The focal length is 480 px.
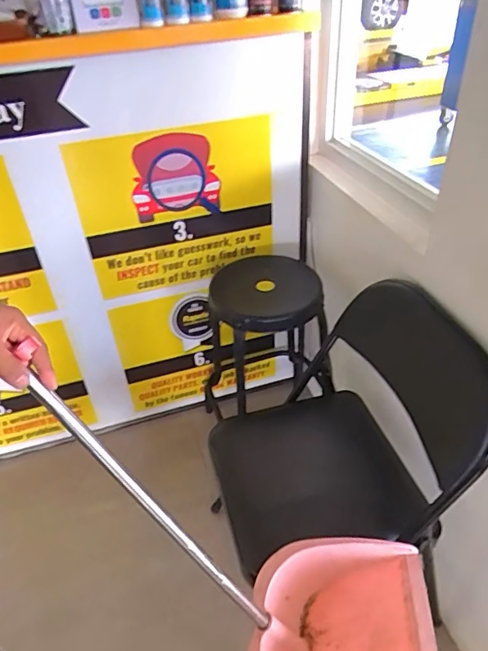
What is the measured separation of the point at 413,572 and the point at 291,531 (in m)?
0.255

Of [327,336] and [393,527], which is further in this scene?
[327,336]

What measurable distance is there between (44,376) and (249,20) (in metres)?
0.819

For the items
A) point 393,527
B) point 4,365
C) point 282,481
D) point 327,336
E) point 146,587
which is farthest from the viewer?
point 146,587

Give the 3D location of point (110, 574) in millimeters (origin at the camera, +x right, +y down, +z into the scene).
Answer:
(-365, 680, 1339)

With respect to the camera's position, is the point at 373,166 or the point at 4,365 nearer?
the point at 4,365

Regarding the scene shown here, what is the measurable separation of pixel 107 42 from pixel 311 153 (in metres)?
0.580

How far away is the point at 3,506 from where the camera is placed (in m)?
1.477

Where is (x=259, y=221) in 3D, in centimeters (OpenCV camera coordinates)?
(4.5, -29.2, 131.7)

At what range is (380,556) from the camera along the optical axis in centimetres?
78.6

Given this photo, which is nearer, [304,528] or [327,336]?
[304,528]

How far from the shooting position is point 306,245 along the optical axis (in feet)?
4.474

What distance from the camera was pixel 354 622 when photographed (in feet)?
2.477

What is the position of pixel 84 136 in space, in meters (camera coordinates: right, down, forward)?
(-0.366, -0.436, 1.065)

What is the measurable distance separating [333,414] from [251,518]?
32.0 centimetres

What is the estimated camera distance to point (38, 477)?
5.022 feet

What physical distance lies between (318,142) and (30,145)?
2.371 feet

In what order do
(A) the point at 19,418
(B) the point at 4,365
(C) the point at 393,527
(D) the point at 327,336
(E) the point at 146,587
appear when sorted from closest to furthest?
(B) the point at 4,365 < (C) the point at 393,527 < (D) the point at 327,336 < (E) the point at 146,587 < (A) the point at 19,418

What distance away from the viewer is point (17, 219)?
112.6cm

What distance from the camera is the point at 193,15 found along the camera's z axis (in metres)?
0.980

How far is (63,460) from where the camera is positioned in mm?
1562

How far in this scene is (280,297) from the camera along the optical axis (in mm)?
1200

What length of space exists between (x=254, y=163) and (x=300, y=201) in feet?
0.648
